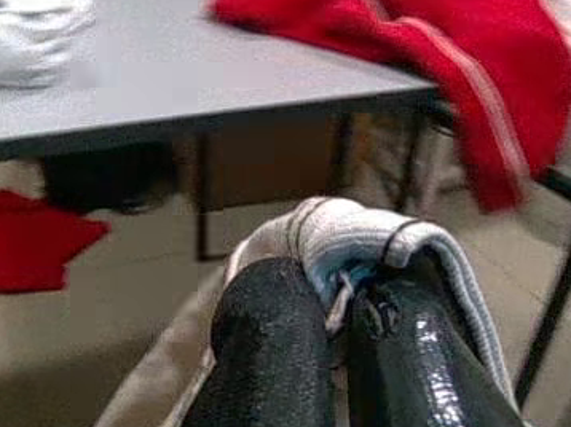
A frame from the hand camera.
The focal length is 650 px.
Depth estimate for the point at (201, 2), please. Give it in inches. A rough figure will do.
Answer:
26 inches
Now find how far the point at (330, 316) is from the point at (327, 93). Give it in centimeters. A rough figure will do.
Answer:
43 centimeters
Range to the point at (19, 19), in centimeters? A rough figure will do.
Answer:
45 centimeters
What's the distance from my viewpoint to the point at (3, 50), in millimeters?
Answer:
430 millimeters
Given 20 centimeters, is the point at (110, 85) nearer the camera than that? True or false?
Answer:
false
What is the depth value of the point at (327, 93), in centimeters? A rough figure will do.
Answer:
50 centimeters
